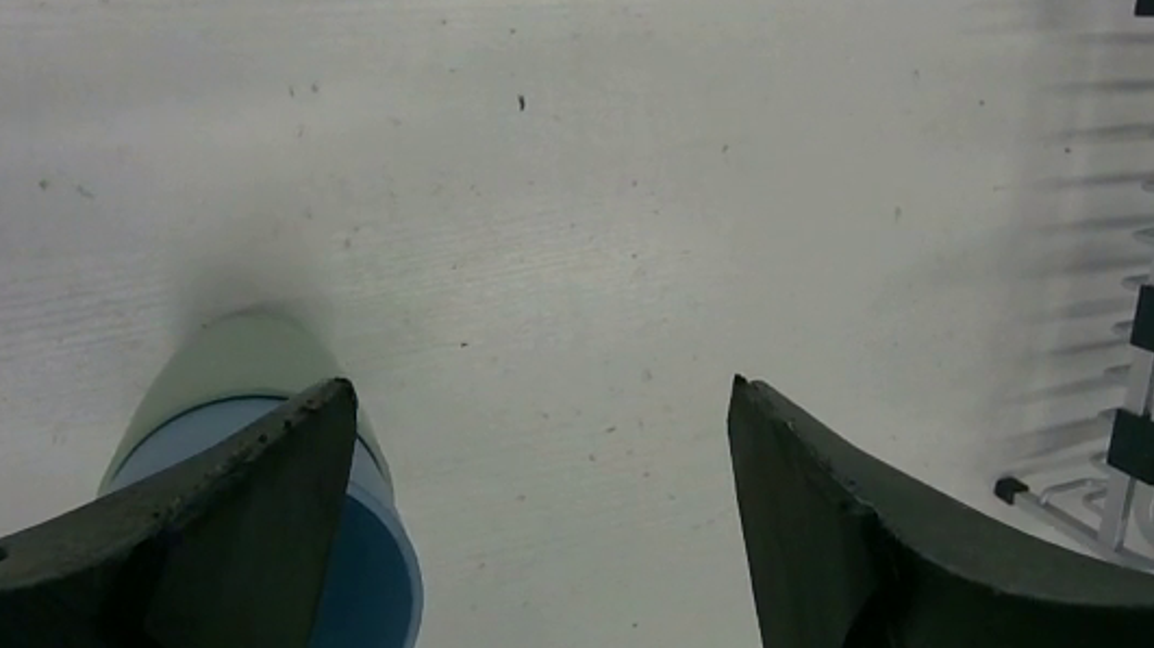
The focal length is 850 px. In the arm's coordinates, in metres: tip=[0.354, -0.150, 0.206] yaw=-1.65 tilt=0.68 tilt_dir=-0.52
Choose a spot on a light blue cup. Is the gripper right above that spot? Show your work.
Light blue cup: at (198, 403)
Going straight down, the gripper lands at: (383, 238)
Gap right in the image ≈ -0.062 m
Gap up in the image ≈ -0.024 m
Image right, in the arm's axes = (cos(yaw), sin(yaw)) = (cos(-1.65), sin(-1.65)) = (-0.079, -0.997)
Image up, in the arm's axes = (-sin(yaw), cos(yaw)) = (0.997, -0.079)
Move = gap right * image right + gap up * image up = -0.062 * (-0.079, -0.997) + (-0.024) * (0.997, -0.079) = (-0.019, 0.064) m
Goal = tip + move = (0.354, -0.150) + (-0.019, 0.064) = (0.335, -0.086) m
Length of the move = sqrt((-0.019)^2 + 0.064^2) = 0.067 m
Lined up (within 0.02 m)? 0.067 >= 0.02, so no
